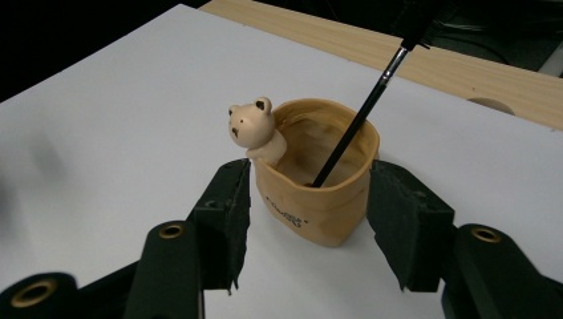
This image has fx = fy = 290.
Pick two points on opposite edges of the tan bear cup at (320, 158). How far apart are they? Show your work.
Physical span ~ 8.6 cm
Opposite edges: (292, 227), (342, 107)
Span in the image = sqrt((342 - 292)**2 + (227 - 107)**2) = 130 px
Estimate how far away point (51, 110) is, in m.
0.41
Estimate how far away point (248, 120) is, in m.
0.15
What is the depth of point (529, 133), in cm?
22.8
